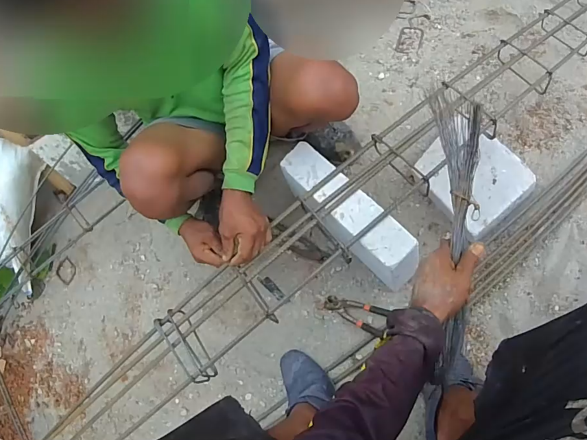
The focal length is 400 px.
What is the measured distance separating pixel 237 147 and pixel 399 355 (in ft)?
1.453

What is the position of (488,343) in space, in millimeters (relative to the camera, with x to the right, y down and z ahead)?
(375, 249, 692)

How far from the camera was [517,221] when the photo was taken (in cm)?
77.5

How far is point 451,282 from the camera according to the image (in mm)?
455

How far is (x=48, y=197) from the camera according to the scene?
4.326 feet

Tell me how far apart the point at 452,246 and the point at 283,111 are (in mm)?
373

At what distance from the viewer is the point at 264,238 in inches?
28.03

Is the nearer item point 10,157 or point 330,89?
point 330,89

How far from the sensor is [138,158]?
0.578 m

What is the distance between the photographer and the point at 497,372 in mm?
493

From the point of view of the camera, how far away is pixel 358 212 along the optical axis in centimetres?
70.9

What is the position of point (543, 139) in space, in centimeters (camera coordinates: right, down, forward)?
(60.3, -20.1, 82.4)

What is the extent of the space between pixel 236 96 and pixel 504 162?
0.578m

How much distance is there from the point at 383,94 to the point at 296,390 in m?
0.779

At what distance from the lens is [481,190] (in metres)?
0.786

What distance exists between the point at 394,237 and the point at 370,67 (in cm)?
62.6

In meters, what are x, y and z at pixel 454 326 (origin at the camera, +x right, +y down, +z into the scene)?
(0.206, 0.141, 0.478)

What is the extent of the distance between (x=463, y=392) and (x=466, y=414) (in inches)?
1.54

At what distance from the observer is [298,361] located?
0.776 metres
